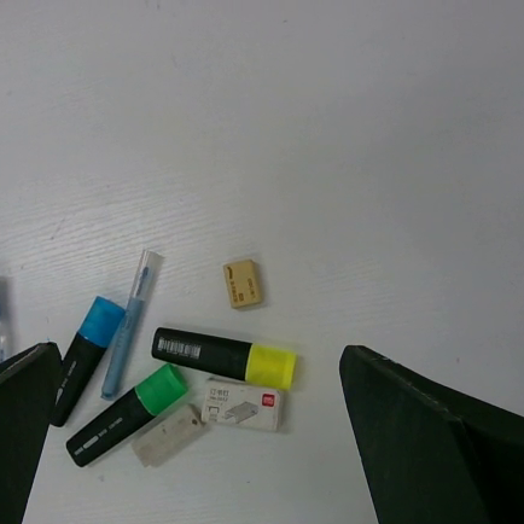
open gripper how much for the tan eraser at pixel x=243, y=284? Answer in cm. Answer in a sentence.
Side to side, the width of the tan eraser at pixel x=243, y=284 is about 2.3 centimeters.

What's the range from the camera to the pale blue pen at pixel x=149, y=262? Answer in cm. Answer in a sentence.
The estimated depth of the pale blue pen at pixel x=149, y=262 from the camera is 36.9 centimeters.

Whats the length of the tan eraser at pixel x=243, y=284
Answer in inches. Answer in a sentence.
The object referred to as the tan eraser at pixel x=243, y=284 is roughly 1.3 inches long.

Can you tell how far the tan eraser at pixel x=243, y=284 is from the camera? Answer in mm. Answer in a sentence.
From where the picture was taken, the tan eraser at pixel x=243, y=284 is about 343 millimeters away.

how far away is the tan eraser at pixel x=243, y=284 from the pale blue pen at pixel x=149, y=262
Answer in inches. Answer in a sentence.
From the pale blue pen at pixel x=149, y=262 to the tan eraser at pixel x=243, y=284 it is 3.0 inches.

